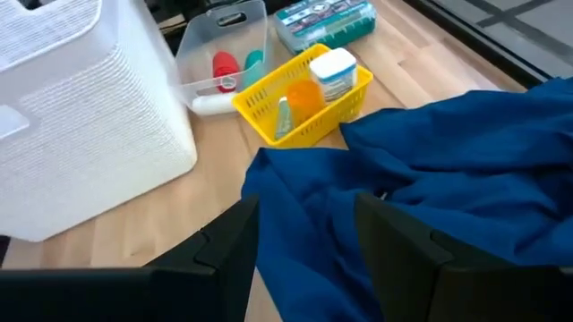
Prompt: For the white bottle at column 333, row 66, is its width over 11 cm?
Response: no

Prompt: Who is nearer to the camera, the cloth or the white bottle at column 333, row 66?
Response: the cloth

